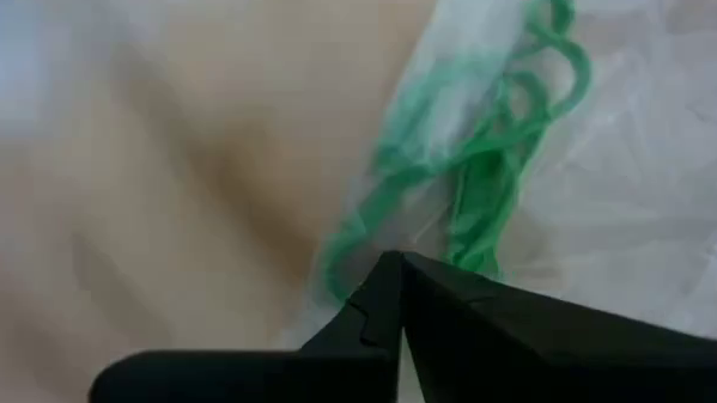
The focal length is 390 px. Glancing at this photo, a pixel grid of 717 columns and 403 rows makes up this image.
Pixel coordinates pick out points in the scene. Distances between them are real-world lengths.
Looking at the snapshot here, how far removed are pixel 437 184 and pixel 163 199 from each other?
0.235 ft

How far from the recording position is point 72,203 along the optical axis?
0.280 feet

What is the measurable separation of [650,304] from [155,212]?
153 millimetres

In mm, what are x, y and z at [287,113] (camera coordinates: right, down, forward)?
(-17, -21, 92)

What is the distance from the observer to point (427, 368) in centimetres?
7.9

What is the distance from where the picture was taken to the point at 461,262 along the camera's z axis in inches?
4.57

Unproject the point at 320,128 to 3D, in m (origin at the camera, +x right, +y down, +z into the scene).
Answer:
(-0.009, -0.017, 0.093)

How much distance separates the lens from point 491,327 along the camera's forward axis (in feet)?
0.188

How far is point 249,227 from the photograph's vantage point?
0.093 m

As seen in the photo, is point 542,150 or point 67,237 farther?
point 542,150

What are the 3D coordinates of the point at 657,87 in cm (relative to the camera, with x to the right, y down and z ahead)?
(9.2, -3.5, 11.8)

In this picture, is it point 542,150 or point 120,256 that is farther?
point 542,150

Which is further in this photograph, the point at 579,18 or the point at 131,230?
the point at 579,18

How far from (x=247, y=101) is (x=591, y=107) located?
0.331ft

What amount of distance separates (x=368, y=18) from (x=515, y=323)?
0.074 meters

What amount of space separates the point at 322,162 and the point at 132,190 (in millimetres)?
43

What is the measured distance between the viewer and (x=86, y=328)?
0.286 ft

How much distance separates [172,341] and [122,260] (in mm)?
22

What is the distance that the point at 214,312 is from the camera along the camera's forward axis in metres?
0.091

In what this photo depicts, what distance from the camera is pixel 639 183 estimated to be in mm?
122

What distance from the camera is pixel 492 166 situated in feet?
0.377
